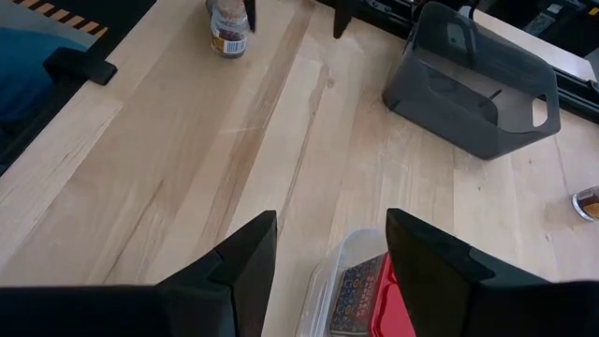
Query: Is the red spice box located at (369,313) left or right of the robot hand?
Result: To reach the red spice box located at (369,313), the hand has to go right.
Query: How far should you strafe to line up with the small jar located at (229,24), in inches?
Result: Relative to the jaws, the side-to-side position of the small jar located at (229,24) is 3.4 in left.
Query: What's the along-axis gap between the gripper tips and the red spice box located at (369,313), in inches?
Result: Measured along the approach axis, the fingertips are short of the red spice box located at (369,313) by 2.7 in.
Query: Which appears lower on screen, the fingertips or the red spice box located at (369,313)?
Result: The red spice box located at (369,313) is lower in the picture.
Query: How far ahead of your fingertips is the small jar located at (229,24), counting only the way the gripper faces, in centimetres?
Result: For the fingertips to be even with the small jar located at (229,24), the arm must advance 26.0 cm.
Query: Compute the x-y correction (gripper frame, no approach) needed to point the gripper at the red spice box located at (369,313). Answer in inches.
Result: The in-plane displacement from the gripper axis to the red spice box located at (369,313) amounts to 1.5 in right and 4.5 in down.
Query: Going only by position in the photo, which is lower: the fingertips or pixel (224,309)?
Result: Pixel (224,309) is lower in the photo.
